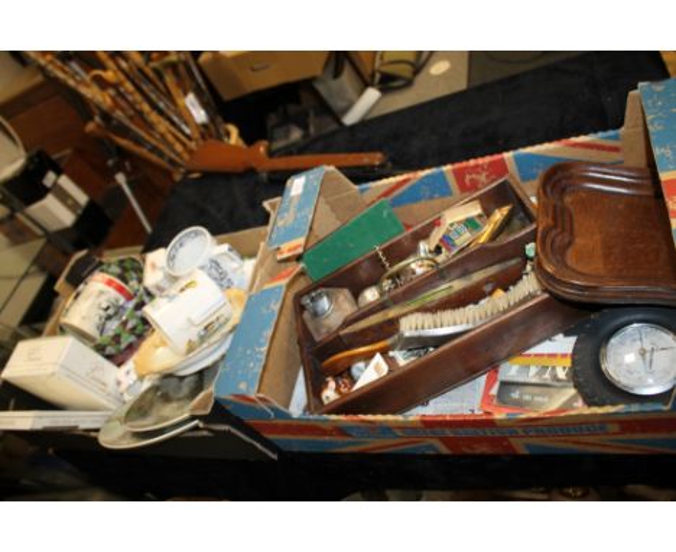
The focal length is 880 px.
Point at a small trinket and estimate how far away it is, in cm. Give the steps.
Position in the image: (327, 309)
Opposite edges: (306, 325), (348, 291)
Span in the image = sqrt((348 - 306)^2 + (325 - 291)^2) = 54 px
Physical span: about 7.4 cm
Depth = focal length * physical span / span in the image = 880 * 7.4 / 54 = 120.6 cm
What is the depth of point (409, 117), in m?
1.614
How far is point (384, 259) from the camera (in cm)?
122.8
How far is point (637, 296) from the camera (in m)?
0.963
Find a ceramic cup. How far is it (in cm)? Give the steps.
Position in the image: (188, 312)
Opposite edges: (162, 335), (218, 286)
Span in the image = sqrt((218 - 162)^2 + (335 - 286)^2) = 74 px
Physical span: about 10.5 cm
Depth = focal length * physical span / span in the image = 880 * 10.5 / 74 = 124.9 cm
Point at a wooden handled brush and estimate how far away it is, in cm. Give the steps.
Position in the image: (436, 324)
Opposite edges: (321, 367), (538, 286)
Span in the image = sqrt((538 - 321)^2 + (367 - 286)^2) = 232 px
Physical span: about 28.9 cm
Depth = focal length * physical span / span in the image = 880 * 28.9 / 232 = 109.6 cm
